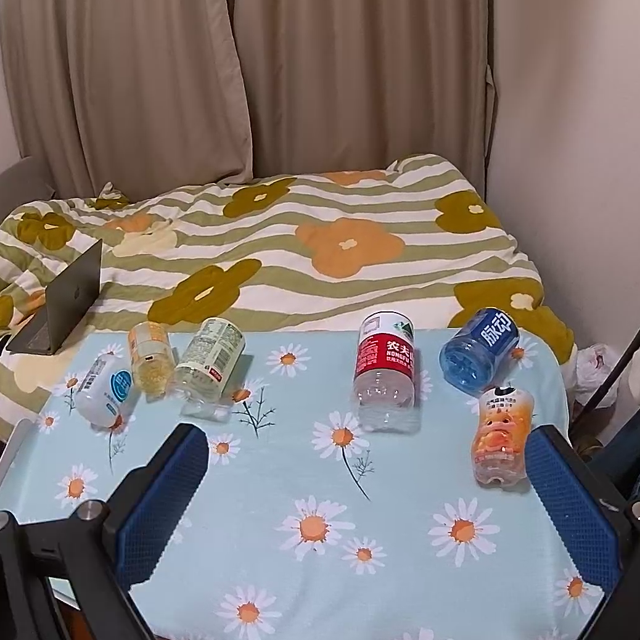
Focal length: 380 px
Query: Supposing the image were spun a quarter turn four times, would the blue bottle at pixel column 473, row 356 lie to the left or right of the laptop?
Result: right
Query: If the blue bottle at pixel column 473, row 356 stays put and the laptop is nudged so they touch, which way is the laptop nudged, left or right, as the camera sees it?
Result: right
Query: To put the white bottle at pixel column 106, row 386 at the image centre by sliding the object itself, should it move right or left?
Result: right
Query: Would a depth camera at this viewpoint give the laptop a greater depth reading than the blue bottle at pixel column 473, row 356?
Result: yes
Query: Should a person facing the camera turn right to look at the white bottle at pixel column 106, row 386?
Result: yes
